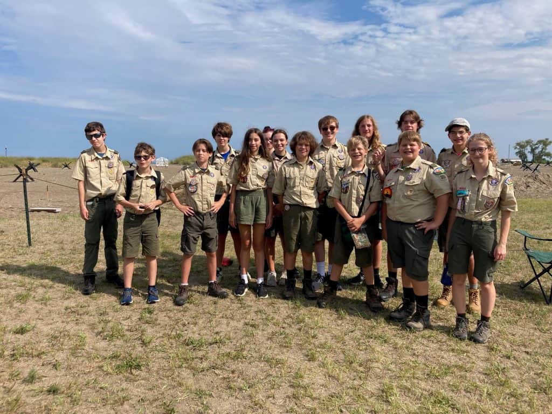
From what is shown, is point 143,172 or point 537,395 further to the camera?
point 143,172

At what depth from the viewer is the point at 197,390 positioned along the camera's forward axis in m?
2.72

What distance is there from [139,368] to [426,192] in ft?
10.1

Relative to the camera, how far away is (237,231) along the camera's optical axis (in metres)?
5.24

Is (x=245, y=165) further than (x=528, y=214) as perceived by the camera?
No

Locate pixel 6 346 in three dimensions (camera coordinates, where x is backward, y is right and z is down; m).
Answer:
(-3.32, -2.44, 1.26)

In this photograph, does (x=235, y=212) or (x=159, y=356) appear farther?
(x=235, y=212)

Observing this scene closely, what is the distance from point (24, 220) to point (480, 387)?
1041cm

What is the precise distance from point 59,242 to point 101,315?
158 inches

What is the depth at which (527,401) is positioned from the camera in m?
2.61

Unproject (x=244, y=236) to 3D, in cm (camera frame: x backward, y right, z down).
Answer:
(-468, -40, 38)

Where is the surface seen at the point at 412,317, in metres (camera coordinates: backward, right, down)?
(-3.99, 1.48, 1.20)

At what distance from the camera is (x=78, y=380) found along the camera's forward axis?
2.83 m

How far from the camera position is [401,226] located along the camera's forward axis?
3750 mm

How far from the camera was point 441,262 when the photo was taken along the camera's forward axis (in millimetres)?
6289

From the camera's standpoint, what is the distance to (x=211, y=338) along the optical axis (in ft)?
11.6

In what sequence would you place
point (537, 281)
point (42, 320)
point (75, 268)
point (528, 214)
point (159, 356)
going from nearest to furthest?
1. point (159, 356)
2. point (42, 320)
3. point (537, 281)
4. point (75, 268)
5. point (528, 214)

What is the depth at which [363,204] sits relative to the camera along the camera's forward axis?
4102 mm

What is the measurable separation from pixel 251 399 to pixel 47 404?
4.63ft

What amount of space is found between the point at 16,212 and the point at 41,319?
359 inches

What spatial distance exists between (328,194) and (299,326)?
1506mm

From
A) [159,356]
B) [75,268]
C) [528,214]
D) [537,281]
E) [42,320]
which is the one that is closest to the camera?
[159,356]

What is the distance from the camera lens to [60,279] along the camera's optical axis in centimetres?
521
